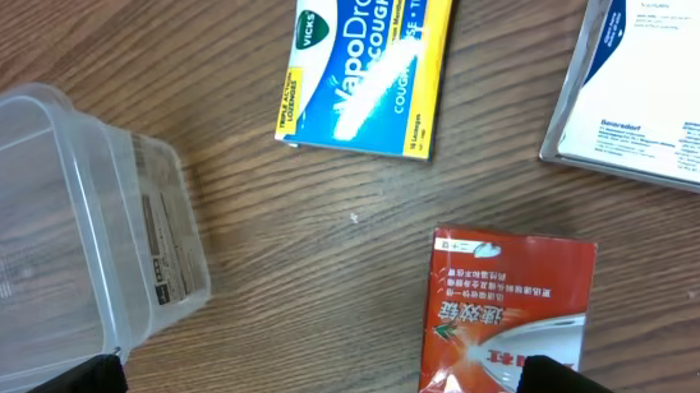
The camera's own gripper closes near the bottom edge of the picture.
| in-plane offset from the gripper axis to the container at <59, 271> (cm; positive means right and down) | [-19.0, 8.5] |
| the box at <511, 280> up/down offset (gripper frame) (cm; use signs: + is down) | 3.2 |
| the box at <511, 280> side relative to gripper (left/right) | right |
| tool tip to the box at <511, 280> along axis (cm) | 9.5 |
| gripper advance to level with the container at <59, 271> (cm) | 18.9 |
